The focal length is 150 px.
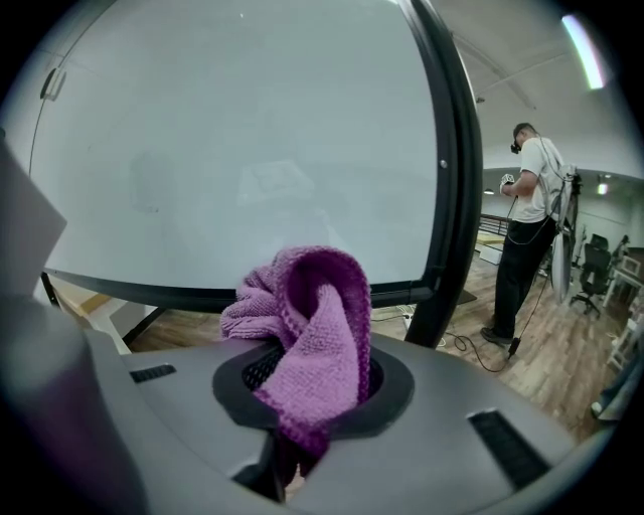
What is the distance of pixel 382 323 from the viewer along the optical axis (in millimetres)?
1033

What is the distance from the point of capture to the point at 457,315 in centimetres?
100.1
